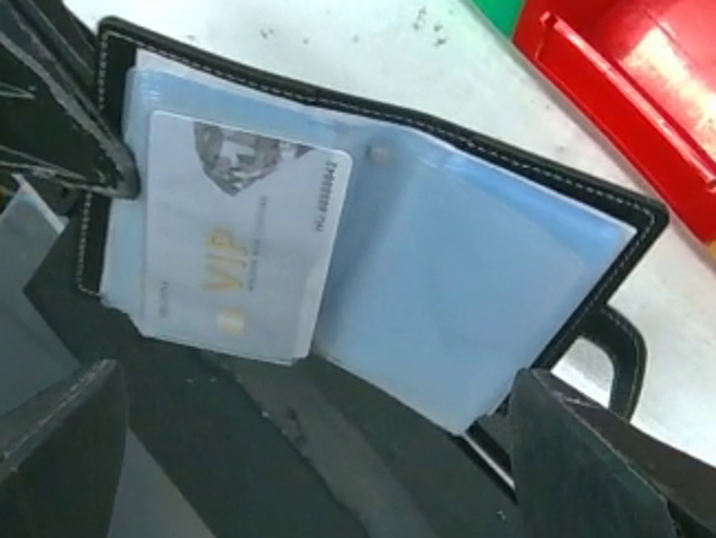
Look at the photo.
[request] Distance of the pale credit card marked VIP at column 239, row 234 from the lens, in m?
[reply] 0.246m
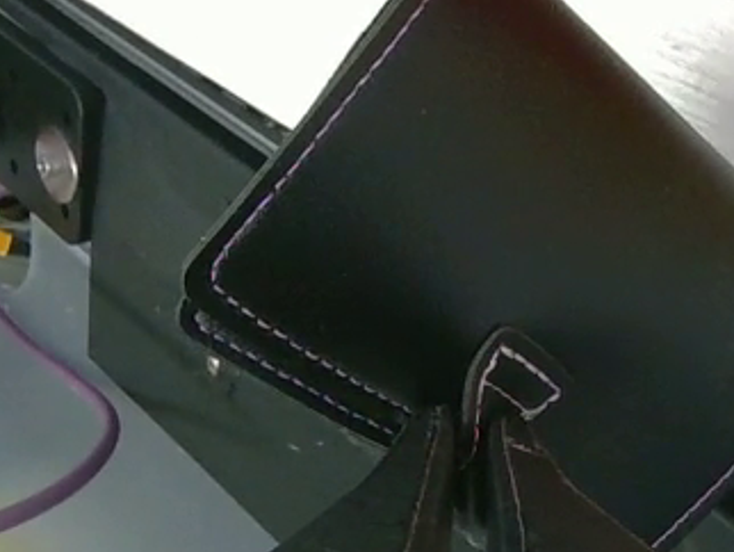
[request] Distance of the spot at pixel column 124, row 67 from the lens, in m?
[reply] 0.339m
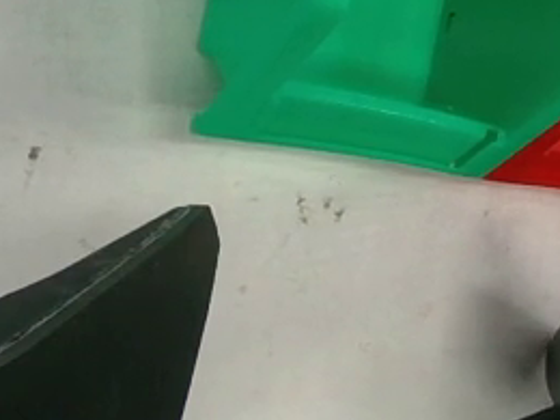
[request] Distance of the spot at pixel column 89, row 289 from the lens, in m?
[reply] 0.110m
